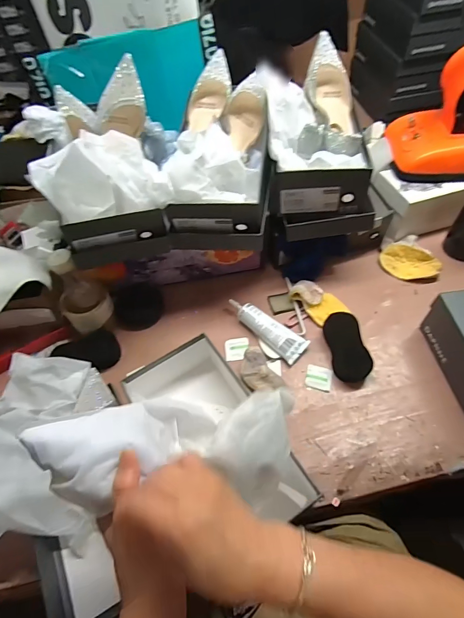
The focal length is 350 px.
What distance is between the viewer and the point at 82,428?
0.32m

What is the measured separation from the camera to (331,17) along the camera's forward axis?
1.42m

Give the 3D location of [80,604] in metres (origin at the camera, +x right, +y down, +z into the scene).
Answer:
(-0.202, 0.393, 0.465)

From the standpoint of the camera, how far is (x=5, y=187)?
821 millimetres

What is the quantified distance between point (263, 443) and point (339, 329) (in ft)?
1.10

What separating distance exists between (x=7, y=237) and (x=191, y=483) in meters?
0.77

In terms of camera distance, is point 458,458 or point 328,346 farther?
point 328,346

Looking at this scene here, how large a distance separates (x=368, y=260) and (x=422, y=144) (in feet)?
0.83

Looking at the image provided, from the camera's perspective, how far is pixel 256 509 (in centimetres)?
38.3

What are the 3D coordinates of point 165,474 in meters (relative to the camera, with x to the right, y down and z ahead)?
(-0.054, 0.136, 0.286)

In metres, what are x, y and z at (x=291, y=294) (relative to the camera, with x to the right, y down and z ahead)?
(0.119, -0.029, 0.700)

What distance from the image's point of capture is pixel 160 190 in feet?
1.78

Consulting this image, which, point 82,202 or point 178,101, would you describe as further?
point 178,101

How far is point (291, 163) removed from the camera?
590 mm

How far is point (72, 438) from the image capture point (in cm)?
30.8

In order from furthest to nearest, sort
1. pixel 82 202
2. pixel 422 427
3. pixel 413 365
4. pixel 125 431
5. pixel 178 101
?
1. pixel 178 101
2. pixel 413 365
3. pixel 422 427
4. pixel 82 202
5. pixel 125 431

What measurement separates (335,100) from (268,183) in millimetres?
237

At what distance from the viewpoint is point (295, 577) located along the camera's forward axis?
257 millimetres

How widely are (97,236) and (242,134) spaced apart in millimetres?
324

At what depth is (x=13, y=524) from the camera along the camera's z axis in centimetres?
45.9

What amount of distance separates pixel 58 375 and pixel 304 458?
407 mm

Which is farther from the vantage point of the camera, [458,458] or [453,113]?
[453,113]

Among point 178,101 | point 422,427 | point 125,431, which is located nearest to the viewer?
point 125,431
